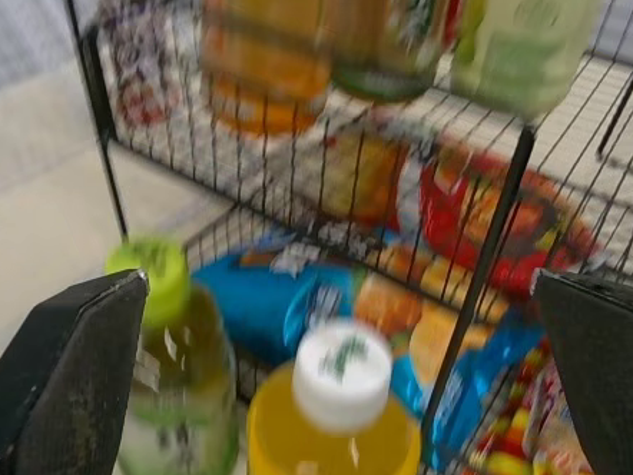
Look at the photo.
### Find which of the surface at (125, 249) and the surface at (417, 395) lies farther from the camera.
That's the surface at (417, 395).

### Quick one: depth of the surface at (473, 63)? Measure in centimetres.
That's 26.1 centimetres.

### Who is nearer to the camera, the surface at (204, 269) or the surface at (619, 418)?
The surface at (619, 418) is in front.

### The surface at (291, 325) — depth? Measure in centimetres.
The surface at (291, 325) sits about 28.5 centimetres away.

